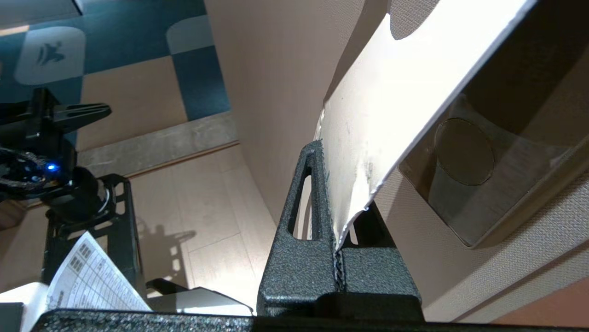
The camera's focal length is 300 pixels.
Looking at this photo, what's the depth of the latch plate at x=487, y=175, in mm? 134 millimeters.
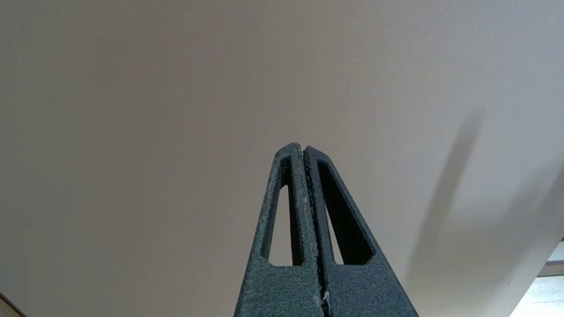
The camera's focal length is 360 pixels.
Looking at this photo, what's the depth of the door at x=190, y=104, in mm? 411 millimeters.
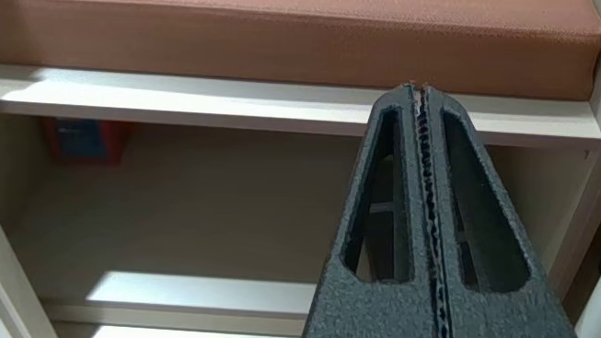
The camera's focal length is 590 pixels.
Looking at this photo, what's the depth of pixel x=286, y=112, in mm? 608 millimeters.
